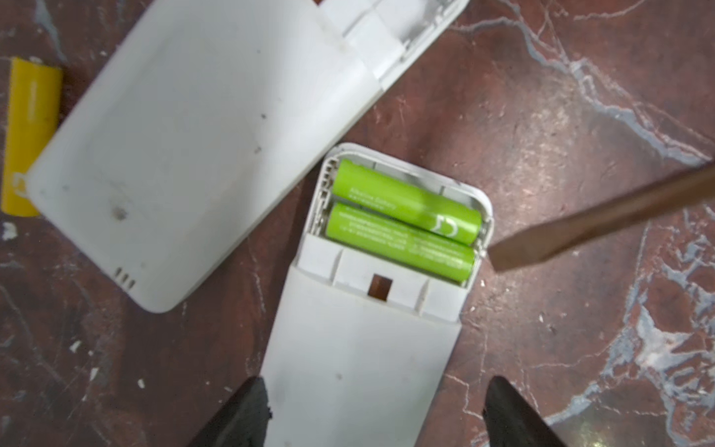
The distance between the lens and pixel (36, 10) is 10.0 cm.
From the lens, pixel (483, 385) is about 11.9 cm away.
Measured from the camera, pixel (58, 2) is 9.9 cm away.
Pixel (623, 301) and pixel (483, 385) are 5.4 cm apart.
